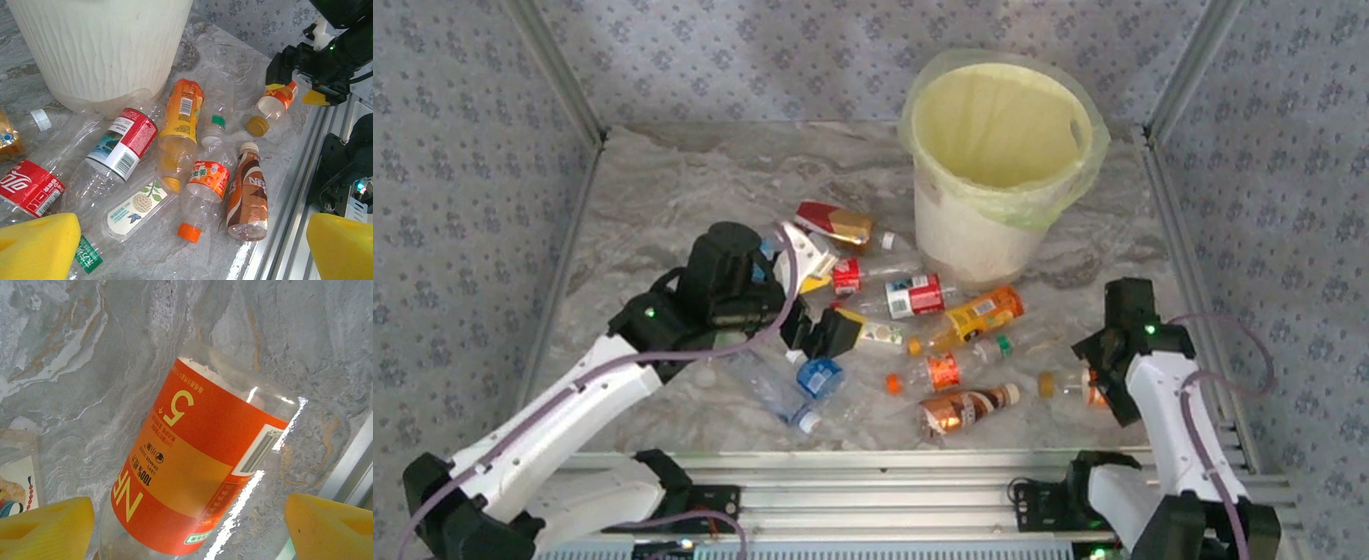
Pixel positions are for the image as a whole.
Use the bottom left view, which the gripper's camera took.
The straight-line distance between the gripper tips and the orange-labelled bottle at (197, 466) is 19 millimetres.
